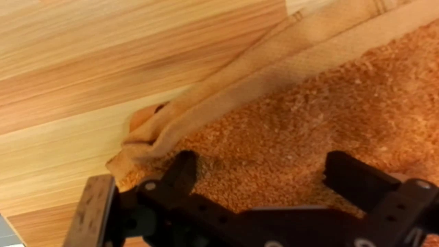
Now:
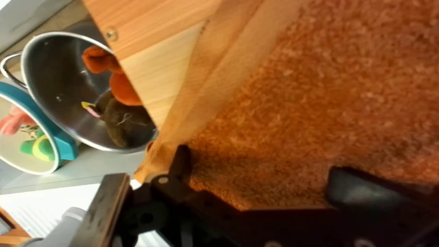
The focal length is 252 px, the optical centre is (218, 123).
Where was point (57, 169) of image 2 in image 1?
out of view
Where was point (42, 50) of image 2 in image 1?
out of view
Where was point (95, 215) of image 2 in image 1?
on the gripper
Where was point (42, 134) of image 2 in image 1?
out of view
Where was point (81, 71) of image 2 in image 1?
out of view
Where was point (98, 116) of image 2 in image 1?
out of view
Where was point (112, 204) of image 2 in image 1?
on the gripper
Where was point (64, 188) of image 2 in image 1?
out of view
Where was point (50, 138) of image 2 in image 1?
out of view
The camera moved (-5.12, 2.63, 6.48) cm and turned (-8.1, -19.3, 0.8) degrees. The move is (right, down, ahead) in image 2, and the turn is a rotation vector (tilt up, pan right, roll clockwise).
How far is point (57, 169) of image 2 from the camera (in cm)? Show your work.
In image 1: out of view, so can't triangulate
Estimated depth ≈ 29.9 cm
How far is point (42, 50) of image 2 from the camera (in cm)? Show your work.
In image 1: out of view, so can't triangulate
Estimated depth ≈ 21.6 cm
